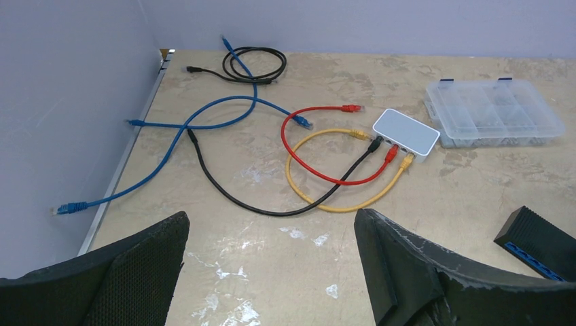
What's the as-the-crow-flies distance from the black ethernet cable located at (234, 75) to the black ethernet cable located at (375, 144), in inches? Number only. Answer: 13
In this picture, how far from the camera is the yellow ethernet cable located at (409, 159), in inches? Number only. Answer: 19
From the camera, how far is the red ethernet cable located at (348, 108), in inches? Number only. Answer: 22
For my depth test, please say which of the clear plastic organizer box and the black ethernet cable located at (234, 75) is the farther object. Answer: black ethernet cable
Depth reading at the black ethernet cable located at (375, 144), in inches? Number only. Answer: 20
